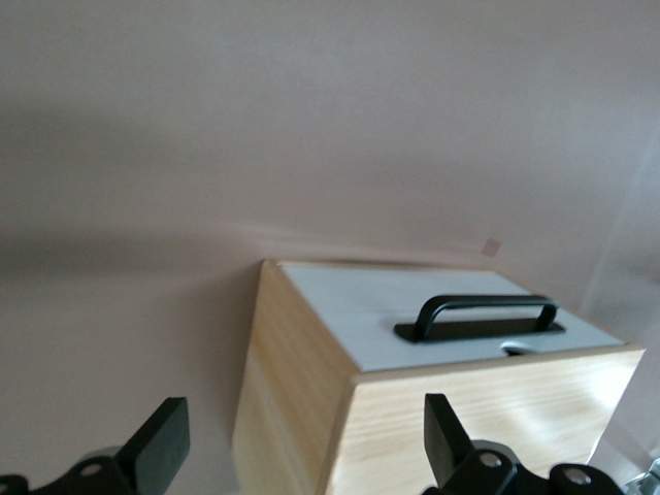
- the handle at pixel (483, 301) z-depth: 13.2 inches
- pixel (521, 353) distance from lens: 13.4 inches
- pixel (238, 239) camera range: 15.6 inches
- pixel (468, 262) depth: 21.7 inches
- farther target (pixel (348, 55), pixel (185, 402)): Pixel (348, 55)
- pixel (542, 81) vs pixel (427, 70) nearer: Pixel (427, 70)
